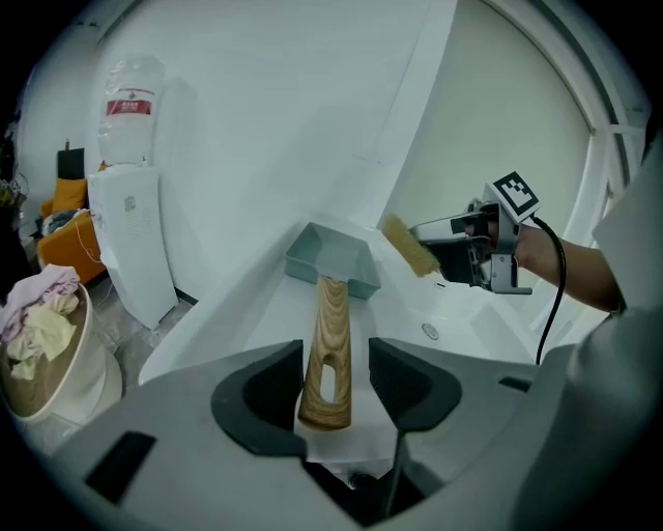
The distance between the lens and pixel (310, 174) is 44.8 centimeters.
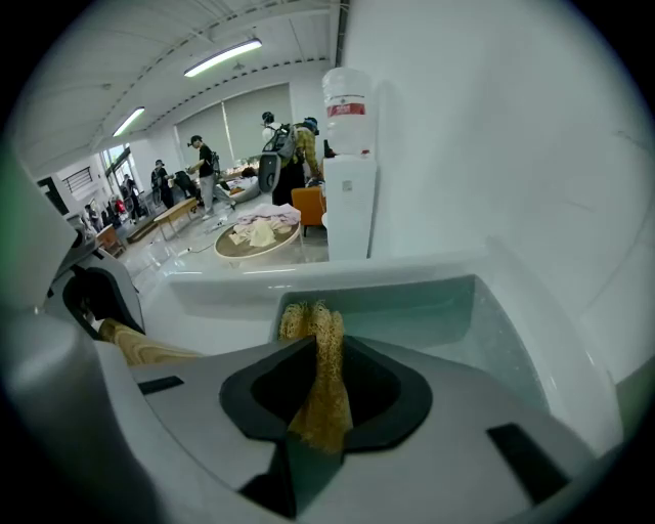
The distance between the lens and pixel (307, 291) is 13.9 centimeters.
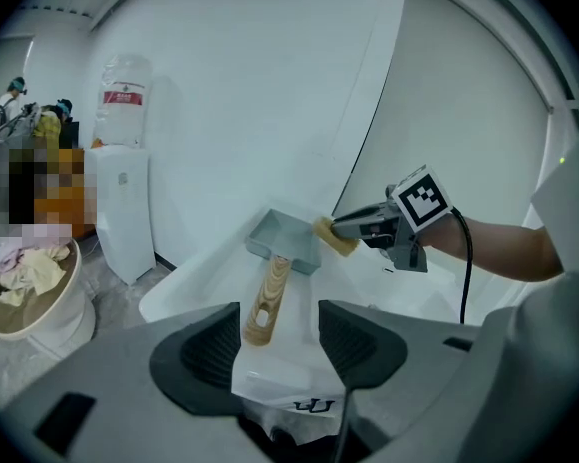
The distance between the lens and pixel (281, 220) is 46.6 centimeters.
